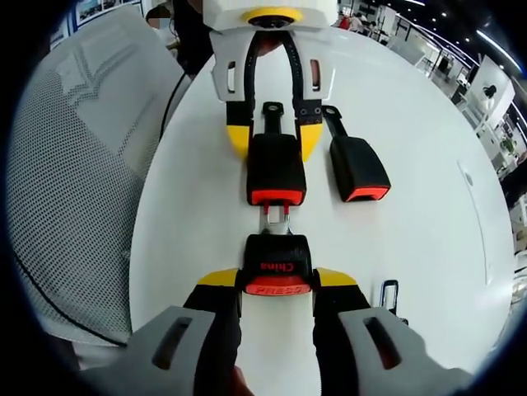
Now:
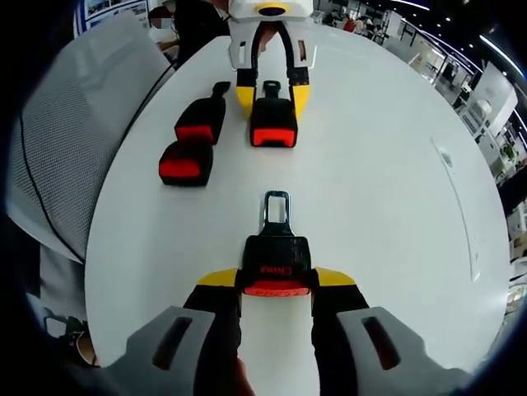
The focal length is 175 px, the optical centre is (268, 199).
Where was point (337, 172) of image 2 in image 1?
[404, 219]
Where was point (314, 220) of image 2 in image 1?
[394, 271]
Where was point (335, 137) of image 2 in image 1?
[396, 178]
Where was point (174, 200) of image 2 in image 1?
hidden
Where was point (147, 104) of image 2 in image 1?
[168, 124]
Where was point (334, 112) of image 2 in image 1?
[389, 146]
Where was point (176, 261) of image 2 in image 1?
[281, 339]
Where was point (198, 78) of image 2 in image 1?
hidden
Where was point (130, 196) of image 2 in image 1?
[188, 269]
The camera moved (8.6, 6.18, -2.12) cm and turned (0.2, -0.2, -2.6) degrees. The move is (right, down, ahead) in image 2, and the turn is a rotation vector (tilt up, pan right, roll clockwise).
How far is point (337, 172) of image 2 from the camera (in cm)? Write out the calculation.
In image 1: (404, 219)
Lens distortion: too large to triangulate
Estimated depth ~ 18.3 cm
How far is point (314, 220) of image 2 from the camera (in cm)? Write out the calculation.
In image 1: (394, 271)
Lens distortion: too large to triangulate
Estimated depth ~ 15.7 cm
